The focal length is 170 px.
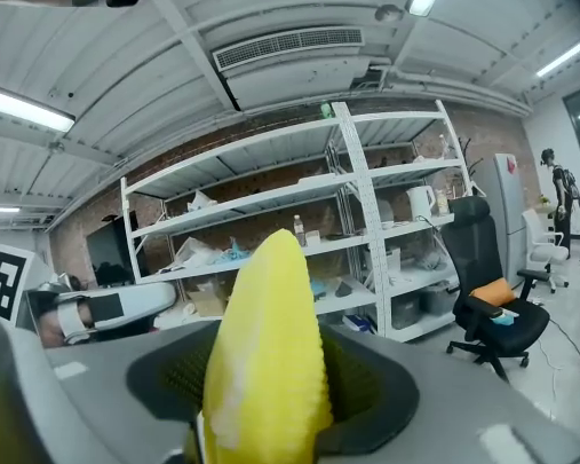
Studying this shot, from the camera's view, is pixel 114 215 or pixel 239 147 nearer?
pixel 239 147

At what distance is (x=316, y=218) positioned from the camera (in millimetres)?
1715

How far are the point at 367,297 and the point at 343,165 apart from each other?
124.8 centimetres

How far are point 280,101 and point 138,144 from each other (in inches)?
78.65

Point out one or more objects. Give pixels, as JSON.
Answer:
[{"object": "corn cob", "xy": [263, 384]}]

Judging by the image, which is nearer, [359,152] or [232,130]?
[359,152]

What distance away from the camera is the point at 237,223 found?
173.7 centimetres

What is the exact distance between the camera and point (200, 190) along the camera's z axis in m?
1.733

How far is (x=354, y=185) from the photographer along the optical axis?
50.88 inches

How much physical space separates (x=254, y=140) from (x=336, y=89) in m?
1.229

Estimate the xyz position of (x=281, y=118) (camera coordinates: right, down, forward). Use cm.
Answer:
(-6.6, -125.3, 173.1)

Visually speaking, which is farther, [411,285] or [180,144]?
[180,144]

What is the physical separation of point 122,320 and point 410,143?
2326 millimetres

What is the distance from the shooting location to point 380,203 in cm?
147.4

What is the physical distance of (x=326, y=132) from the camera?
1.250 meters

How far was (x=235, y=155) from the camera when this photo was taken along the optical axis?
4.202ft

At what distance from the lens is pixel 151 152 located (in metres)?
1.678

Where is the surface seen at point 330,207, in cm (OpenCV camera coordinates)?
(39.8, -23.9, 170.5)
